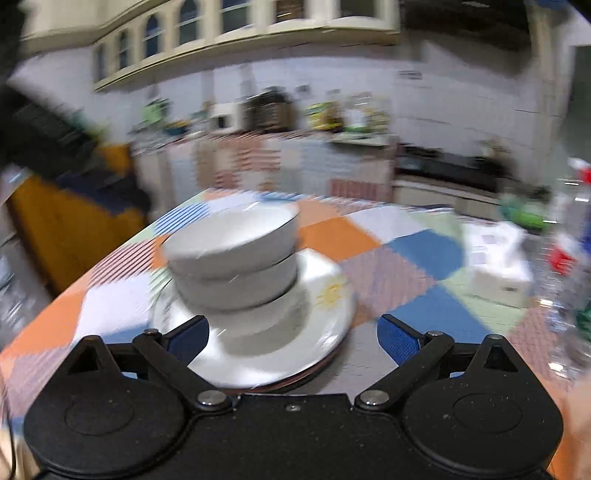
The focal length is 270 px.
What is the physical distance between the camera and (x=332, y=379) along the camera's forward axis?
0.804 ft

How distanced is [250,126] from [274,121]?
0.752 feet

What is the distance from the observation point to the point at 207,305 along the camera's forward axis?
8.15 inches

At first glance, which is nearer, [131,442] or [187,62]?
[131,442]

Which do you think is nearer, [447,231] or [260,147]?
[447,231]

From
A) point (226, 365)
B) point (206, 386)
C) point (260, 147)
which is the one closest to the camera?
point (206, 386)

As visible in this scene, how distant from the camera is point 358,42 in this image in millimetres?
1229

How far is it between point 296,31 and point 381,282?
1.431m

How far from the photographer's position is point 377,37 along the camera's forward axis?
1083 millimetres

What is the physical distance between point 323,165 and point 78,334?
1242 millimetres

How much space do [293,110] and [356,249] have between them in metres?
1.422

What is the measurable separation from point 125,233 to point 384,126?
4.761ft

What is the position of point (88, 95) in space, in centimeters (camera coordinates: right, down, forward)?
(-182.3, -142.6, 161.5)

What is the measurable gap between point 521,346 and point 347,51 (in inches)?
67.04

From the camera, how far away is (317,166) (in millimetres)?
1318

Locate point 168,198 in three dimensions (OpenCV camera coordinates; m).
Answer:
(-0.869, -0.400, 1.752)

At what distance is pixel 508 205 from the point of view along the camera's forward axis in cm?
38.3

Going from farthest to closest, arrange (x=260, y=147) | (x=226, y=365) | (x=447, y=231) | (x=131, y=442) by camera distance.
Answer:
(x=260, y=147)
(x=447, y=231)
(x=226, y=365)
(x=131, y=442)

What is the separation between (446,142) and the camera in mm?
1384

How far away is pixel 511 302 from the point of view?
0.958 feet

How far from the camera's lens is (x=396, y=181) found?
1.229 meters

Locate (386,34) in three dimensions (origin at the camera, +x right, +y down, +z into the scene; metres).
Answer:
(0.475, -1.136, 1.010)

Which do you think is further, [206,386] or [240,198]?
[240,198]
